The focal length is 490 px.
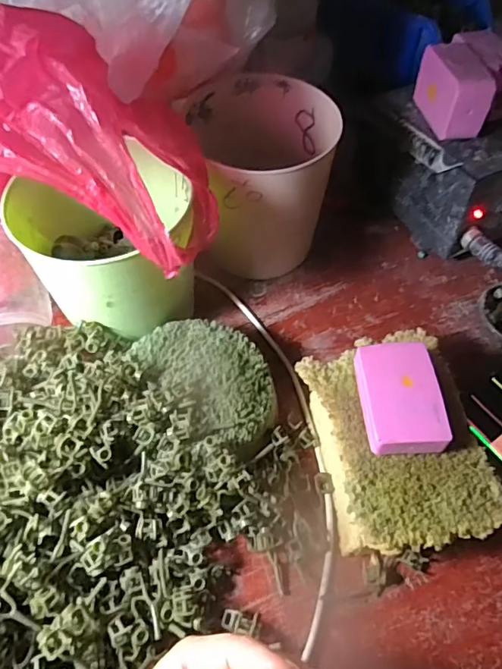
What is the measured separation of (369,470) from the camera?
28.5 centimetres

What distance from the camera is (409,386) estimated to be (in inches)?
11.58

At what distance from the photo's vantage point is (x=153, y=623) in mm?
252

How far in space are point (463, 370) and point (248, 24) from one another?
11.43 inches

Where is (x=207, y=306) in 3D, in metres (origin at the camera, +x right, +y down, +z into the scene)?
(-0.036, -0.023, 0.404)

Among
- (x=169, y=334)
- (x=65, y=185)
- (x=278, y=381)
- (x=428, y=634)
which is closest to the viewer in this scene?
(x=65, y=185)

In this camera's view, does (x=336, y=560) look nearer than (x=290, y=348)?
Yes

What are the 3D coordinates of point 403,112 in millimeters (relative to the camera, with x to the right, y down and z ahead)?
(128, -187, 416)

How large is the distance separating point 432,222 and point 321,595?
0.295 metres

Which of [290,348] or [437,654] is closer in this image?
[437,654]

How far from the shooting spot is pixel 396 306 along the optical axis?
1.324ft

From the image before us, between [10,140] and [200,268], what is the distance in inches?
7.86

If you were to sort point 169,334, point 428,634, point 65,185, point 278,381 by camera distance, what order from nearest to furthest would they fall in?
point 65,185 → point 428,634 → point 169,334 → point 278,381

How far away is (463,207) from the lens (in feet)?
1.227

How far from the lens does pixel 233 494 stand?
280mm

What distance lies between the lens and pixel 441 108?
37.3cm

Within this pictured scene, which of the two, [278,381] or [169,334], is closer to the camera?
[169,334]

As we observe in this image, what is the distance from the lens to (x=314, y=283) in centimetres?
41.8

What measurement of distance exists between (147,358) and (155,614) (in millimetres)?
148

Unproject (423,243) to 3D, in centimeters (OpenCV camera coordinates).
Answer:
(15.1, -8.0, 43.1)

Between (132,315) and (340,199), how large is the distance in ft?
0.794

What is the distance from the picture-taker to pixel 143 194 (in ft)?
0.858

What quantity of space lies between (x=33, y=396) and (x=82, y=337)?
0.154ft
